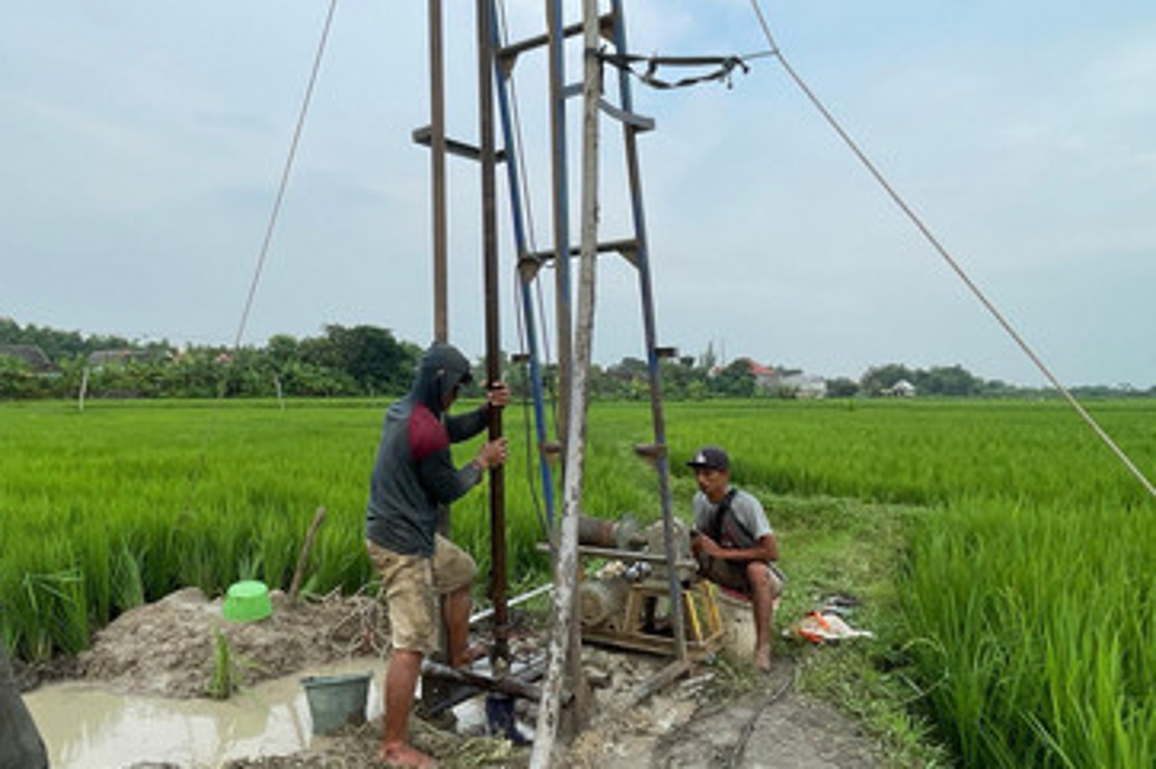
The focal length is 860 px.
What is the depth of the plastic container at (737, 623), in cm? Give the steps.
Edges: (734, 594), (740, 662)
Physical size ~ 32.3 cm
Size in pixels = sqrt((740 - 734)**2 + (662 - 594)**2) = 68 px
Depth = focal length * physical size / size in pixels = 860 * 32.3 / 68 = 408.5 cm
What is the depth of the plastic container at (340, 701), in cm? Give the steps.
Edges: (302, 692), (370, 692)
Physical size ~ 27.3 cm
Size in pixels = 370 - 302 = 68 px
Depth = focal length * physical size / size in pixels = 860 * 27.3 / 68 = 345.3 cm
